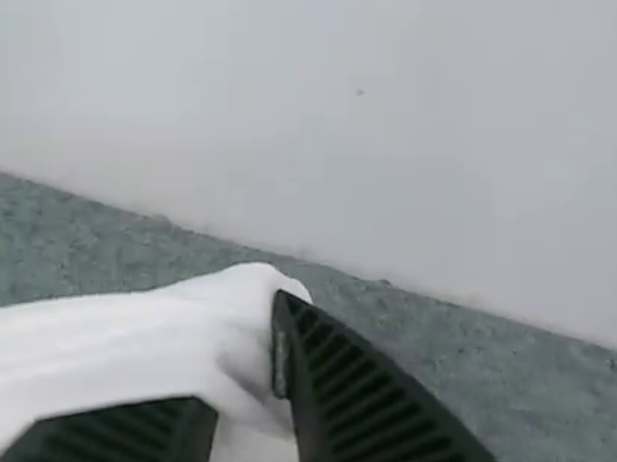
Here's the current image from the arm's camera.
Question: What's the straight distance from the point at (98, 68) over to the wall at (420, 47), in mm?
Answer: ~162 mm

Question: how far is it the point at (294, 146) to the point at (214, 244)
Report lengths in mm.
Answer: ~79 mm

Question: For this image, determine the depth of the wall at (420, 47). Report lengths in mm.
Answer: ~318 mm

